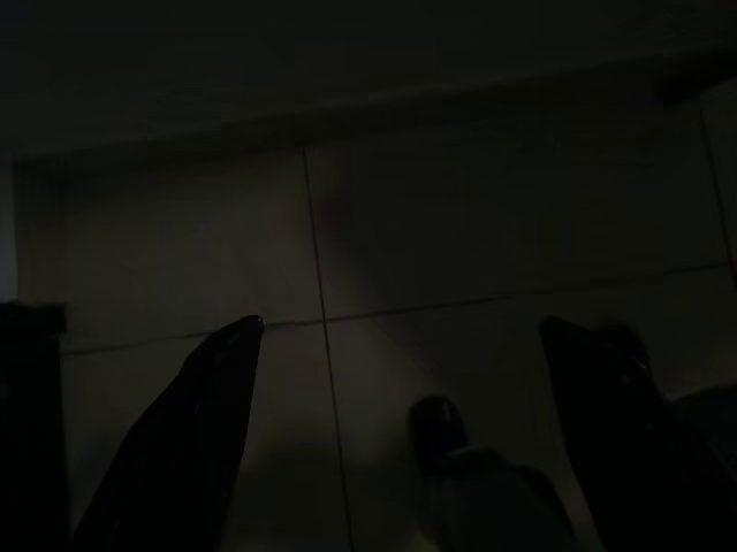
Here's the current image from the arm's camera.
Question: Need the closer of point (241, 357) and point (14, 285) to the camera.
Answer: point (241, 357)

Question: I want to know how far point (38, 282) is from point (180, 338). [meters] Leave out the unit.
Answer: 0.206

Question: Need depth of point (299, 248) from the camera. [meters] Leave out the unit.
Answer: 0.664

